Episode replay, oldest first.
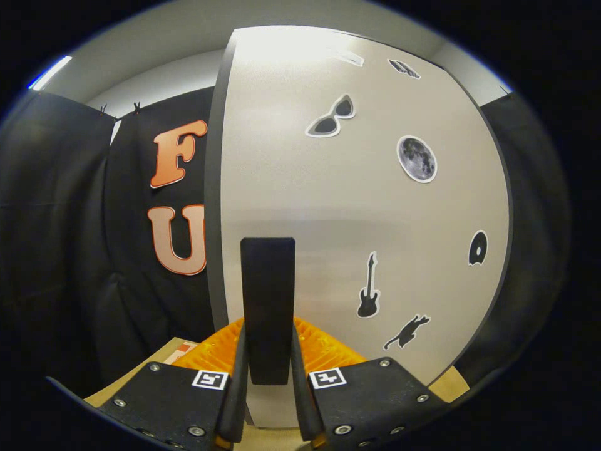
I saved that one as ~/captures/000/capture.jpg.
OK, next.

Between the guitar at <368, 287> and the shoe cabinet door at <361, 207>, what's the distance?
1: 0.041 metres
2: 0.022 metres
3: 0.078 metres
3: 0.078 metres
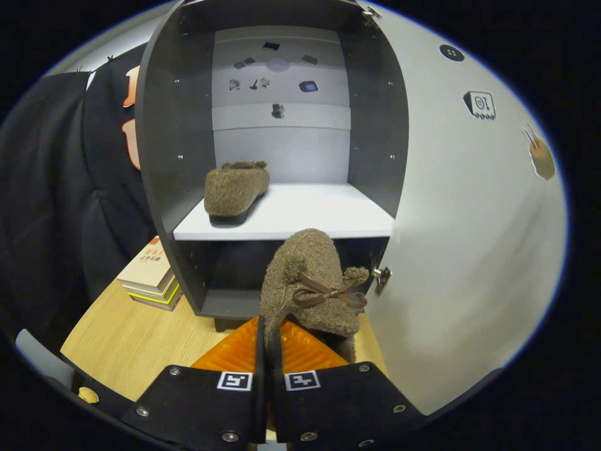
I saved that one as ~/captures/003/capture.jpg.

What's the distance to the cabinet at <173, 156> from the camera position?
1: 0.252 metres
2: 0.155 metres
1: 0.252 metres
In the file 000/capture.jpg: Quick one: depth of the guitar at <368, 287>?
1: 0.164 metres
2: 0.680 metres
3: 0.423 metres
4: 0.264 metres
1: 0.164 metres
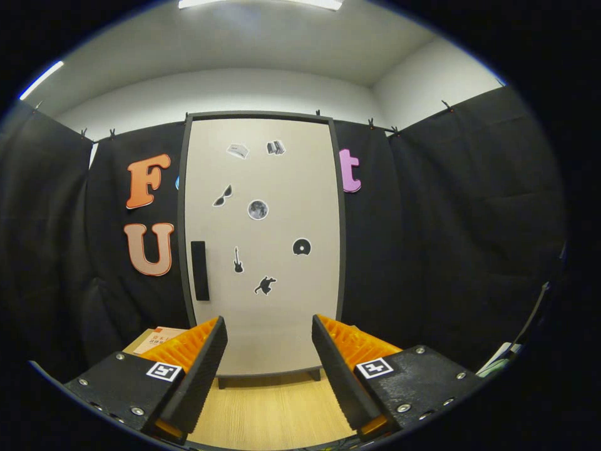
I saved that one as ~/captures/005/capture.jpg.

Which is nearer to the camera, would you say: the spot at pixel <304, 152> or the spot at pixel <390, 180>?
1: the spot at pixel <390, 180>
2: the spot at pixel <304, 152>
2: the spot at pixel <304, 152>
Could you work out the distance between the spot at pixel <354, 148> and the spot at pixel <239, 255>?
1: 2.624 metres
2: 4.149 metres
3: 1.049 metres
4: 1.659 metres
3: 1.049 metres
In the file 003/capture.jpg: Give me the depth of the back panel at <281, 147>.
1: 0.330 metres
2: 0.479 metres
2: 0.479 metres
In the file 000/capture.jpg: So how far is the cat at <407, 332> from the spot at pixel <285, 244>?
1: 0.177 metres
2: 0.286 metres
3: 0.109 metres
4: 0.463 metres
1: 0.177 metres
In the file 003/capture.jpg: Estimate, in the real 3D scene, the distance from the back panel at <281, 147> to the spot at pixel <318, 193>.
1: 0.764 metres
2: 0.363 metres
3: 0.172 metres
3: 0.172 metres
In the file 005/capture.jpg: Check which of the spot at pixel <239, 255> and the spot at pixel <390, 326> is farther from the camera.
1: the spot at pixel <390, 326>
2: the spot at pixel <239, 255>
1: the spot at pixel <390, 326>
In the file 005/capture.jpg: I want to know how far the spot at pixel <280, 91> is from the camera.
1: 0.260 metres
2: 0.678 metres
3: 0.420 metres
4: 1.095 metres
4: 1.095 metres
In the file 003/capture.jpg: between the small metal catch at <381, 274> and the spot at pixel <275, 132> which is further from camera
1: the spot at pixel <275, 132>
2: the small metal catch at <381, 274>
1: the spot at pixel <275, 132>
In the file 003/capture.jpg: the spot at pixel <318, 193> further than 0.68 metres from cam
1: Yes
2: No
2: No
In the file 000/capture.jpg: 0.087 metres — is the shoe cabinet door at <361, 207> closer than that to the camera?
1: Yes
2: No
2: No
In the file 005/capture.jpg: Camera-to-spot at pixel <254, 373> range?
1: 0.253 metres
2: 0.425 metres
2: 0.425 metres
